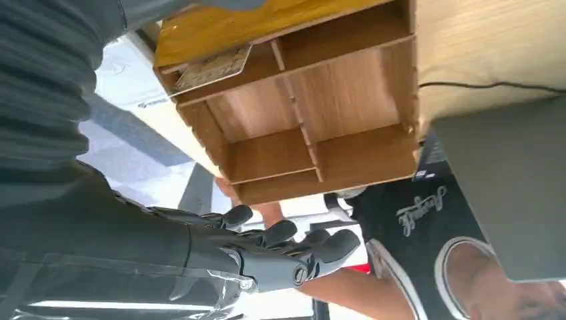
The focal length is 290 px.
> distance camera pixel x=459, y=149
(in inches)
15.9 inches from the camera.
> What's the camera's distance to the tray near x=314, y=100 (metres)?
I'd estimate 0.299 metres.
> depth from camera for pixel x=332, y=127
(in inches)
Maybe 12.6 inches.
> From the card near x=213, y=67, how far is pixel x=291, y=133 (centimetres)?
Best guess: 13.6 centimetres.
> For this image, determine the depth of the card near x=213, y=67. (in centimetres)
Depth: 20.3 centimetres.
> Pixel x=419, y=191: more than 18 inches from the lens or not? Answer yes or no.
yes
